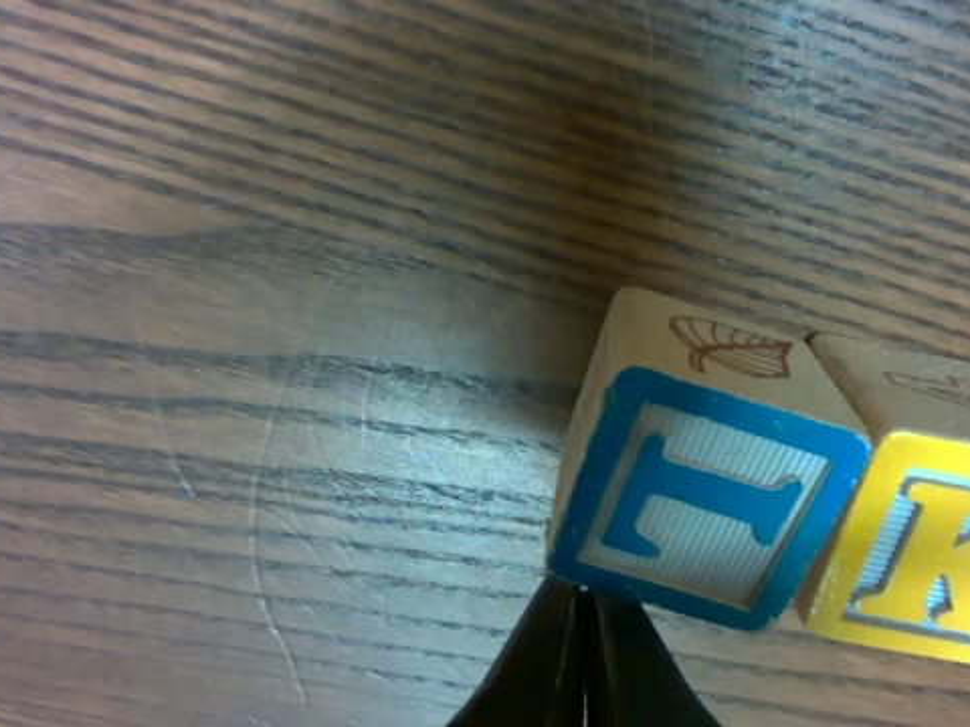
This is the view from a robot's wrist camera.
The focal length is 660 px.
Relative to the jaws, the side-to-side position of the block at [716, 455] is 1.4 centimetres right.
